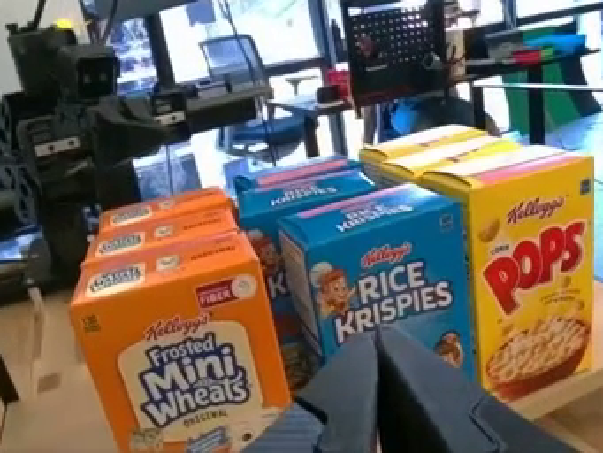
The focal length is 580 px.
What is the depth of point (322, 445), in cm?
6.2
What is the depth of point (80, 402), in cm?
37.8
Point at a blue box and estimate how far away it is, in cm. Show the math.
Position in the image: (375, 262)
Opposite edges: (292, 297), (466, 280)
Size in the image = sqrt((466 - 292)^2 + (297 - 280)^2) = 175 px
Actual size: about 7.8 cm
Depth = focal length * actual size / size in the image = 580 * 7.8 / 175 = 25.9 cm
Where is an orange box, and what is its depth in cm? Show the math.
Position in the image: (147, 236)
Opposite edges: (89, 250), (230, 215)
Size in the image = sqrt((230 - 89)^2 + (250 - 215)^2) = 145 px
Actual size: about 6.8 cm
Depth = focal length * actual size / size in the image = 580 * 6.8 / 145 = 27.2 cm
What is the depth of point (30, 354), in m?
0.56
